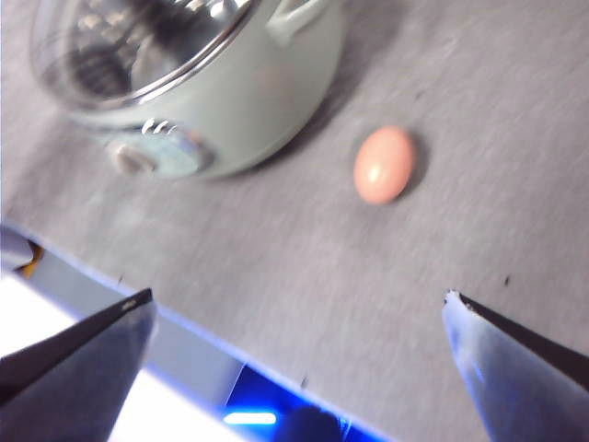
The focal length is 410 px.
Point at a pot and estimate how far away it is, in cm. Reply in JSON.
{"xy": [203, 102], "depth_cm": 28.8}
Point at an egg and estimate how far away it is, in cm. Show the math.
Location: (386, 165)
Endpoints: (371, 203), (397, 126)
Span in pixels = sqrt((397 - 371)**2 + (203 - 126)**2) = 81 px
Actual span ~ 6.2 cm
Depth = focal length * actual span / span in pixels = 410 * 6.2 / 81 = 31.4 cm
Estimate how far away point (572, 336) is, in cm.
26.0
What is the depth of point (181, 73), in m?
0.268
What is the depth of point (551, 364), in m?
0.086
